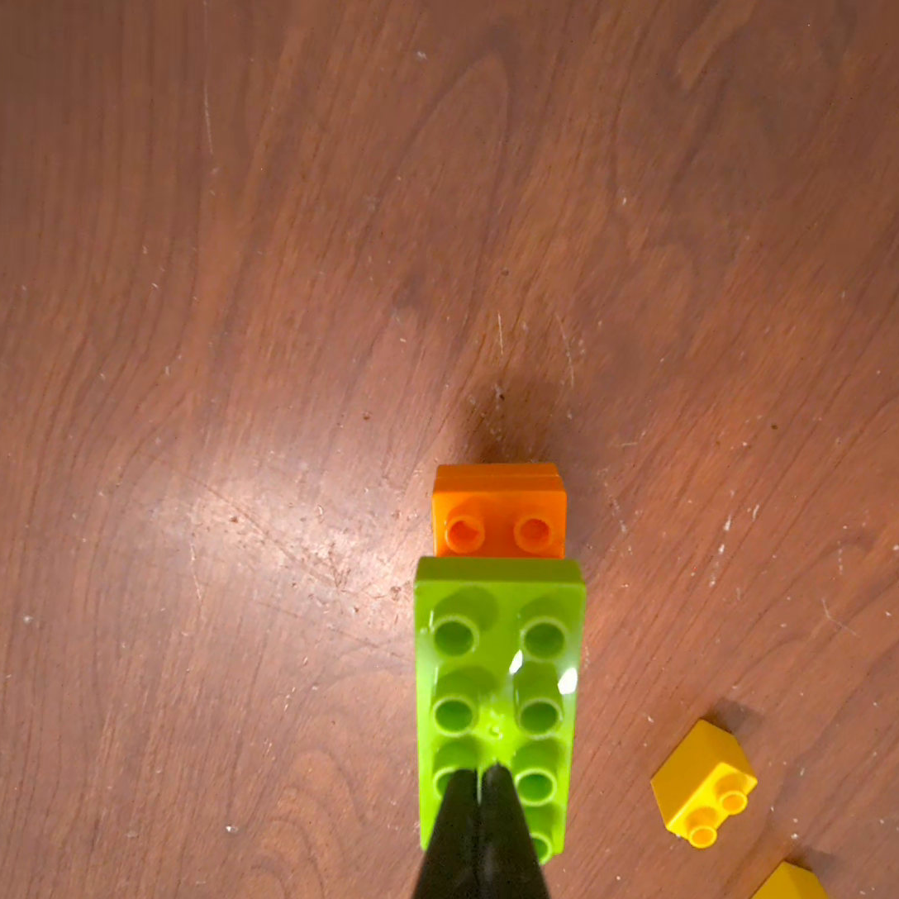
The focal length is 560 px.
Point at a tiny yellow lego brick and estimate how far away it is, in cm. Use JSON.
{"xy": [702, 787], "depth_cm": 18.6}
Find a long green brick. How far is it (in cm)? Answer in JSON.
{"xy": [498, 611], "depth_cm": 11.1}
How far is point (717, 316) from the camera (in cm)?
15.6
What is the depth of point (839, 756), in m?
0.207
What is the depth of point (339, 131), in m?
0.142
